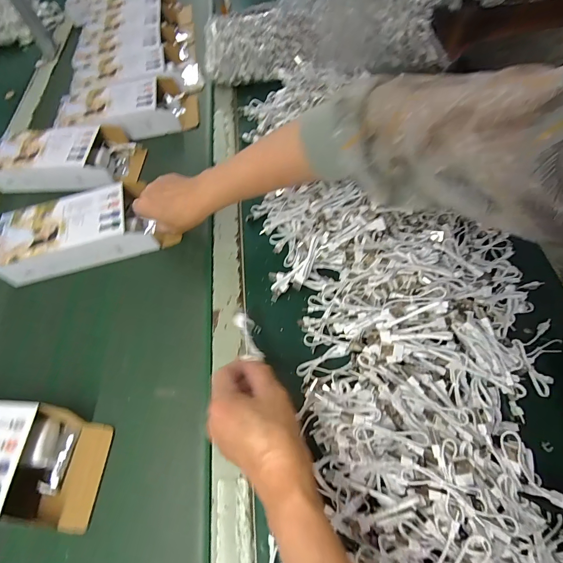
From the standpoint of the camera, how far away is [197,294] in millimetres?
550

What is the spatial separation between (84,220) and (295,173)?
326 mm

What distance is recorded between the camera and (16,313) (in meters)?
0.45

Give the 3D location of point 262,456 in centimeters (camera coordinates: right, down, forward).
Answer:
(-1.5, 12.9, 24.3)

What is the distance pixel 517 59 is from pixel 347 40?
126.2 centimetres

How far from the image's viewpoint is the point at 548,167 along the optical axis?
0.19 metres

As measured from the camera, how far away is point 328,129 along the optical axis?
11.20 inches

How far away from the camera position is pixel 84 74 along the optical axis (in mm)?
608

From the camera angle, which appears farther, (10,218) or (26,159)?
(26,159)

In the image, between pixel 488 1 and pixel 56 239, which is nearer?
pixel 56 239

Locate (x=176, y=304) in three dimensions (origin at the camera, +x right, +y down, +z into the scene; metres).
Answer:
(-0.178, 0.038, 0.533)

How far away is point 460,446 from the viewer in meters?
0.30

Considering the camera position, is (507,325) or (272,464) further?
(507,325)

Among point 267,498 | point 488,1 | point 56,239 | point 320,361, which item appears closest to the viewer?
point 267,498

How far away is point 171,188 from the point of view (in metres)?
0.37

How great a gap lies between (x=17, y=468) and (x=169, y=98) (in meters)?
0.64

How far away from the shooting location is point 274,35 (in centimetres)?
55.2

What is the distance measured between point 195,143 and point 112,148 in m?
0.15

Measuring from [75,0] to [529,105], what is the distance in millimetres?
1107

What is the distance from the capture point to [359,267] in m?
0.37

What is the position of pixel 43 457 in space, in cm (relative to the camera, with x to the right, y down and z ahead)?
(-25.8, 18.9, 34.3)

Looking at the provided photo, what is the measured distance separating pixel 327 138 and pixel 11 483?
1.486 ft

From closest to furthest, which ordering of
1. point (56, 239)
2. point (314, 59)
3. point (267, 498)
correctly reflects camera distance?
1. point (267, 498)
2. point (56, 239)
3. point (314, 59)
